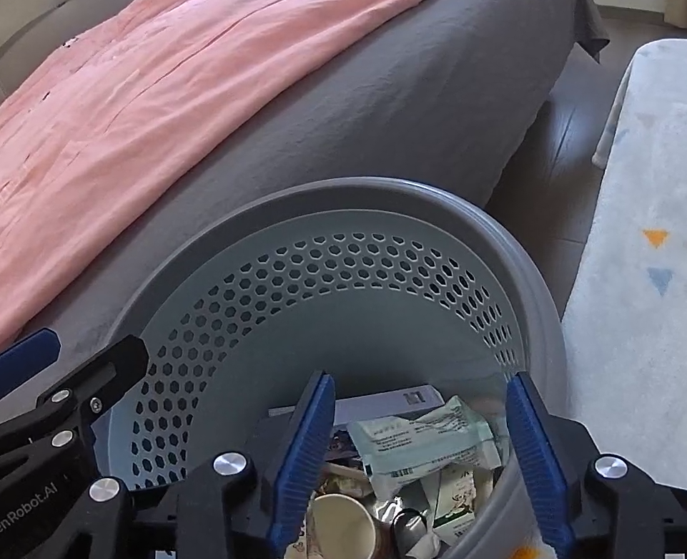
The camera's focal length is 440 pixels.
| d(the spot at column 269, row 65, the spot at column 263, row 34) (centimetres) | 6.9 |
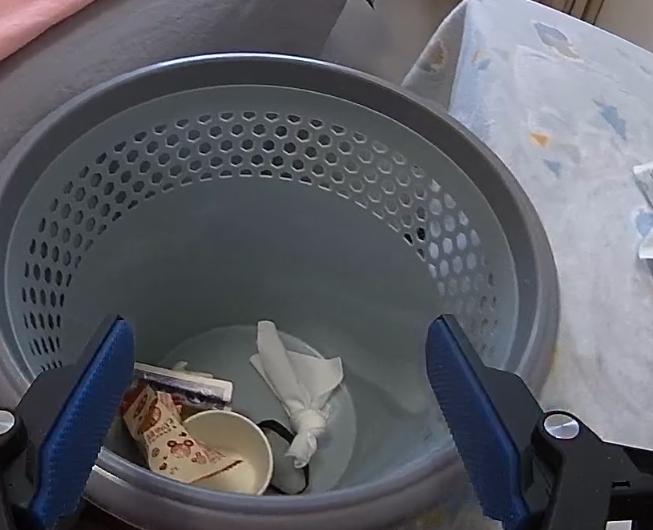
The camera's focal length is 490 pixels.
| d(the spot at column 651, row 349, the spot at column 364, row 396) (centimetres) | 25.7 |
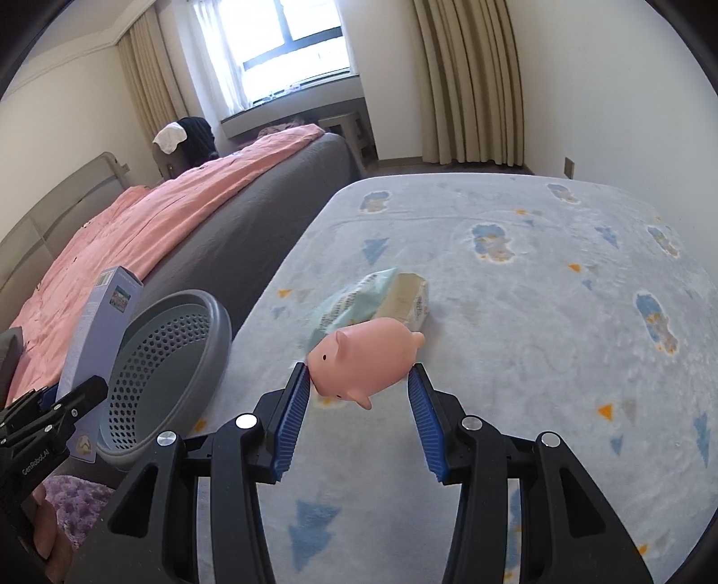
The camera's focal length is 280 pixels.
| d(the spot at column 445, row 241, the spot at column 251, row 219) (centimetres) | 46.2 |
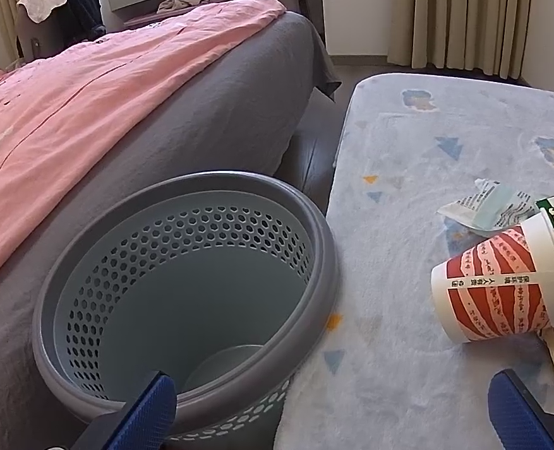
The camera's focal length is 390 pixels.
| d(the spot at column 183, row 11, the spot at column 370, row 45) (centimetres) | 109.8 |
